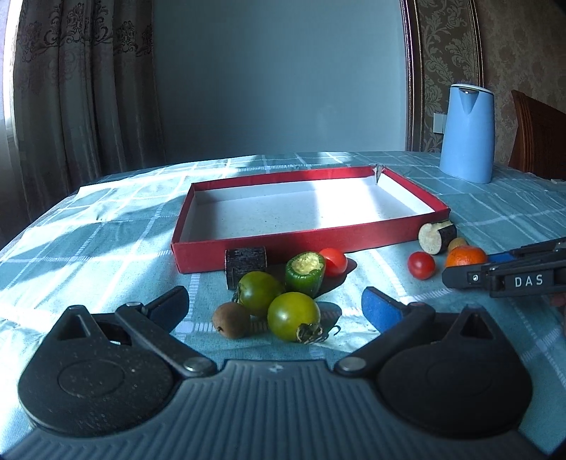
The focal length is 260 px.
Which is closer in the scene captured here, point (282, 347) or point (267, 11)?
point (282, 347)

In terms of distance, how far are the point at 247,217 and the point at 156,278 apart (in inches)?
5.92

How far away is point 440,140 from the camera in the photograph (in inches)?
38.29

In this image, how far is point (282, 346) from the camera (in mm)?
162

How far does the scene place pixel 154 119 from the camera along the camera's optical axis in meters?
1.20

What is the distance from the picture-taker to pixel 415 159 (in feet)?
2.17

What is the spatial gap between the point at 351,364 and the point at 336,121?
1.20 metres

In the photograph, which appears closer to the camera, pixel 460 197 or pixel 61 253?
pixel 61 253

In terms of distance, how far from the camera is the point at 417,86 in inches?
34.94

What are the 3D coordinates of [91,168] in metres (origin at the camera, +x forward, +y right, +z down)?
(0.784, -0.679, -0.208)

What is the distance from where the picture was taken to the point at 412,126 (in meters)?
0.97

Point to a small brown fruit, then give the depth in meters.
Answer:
(230, 320), 0.164 meters

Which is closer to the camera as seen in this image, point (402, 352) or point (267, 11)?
point (402, 352)

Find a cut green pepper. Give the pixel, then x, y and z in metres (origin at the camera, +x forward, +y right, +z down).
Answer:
(305,272), at (0.202, 0.022, 0.037)

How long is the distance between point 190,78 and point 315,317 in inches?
51.99

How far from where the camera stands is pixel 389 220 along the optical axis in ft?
0.83

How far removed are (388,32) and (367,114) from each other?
42.9 cm

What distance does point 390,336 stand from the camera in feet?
0.23

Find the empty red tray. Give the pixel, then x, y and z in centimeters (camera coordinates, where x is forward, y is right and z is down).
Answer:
(318,237), at (24.5, 4.0, 1.2)

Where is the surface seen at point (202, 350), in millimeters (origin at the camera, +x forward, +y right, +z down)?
(157, -49, 84)
